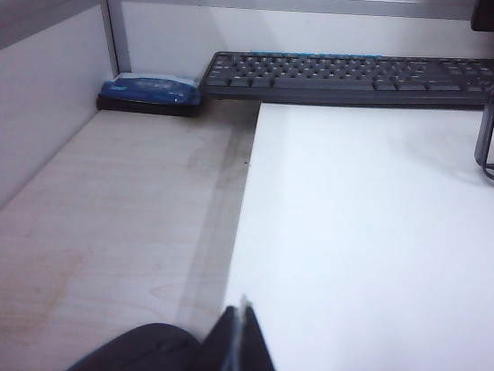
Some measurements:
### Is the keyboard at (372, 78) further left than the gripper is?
No.

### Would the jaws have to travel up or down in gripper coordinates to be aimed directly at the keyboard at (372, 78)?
down

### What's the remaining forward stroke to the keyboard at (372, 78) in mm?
389

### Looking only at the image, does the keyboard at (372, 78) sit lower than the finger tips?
No.

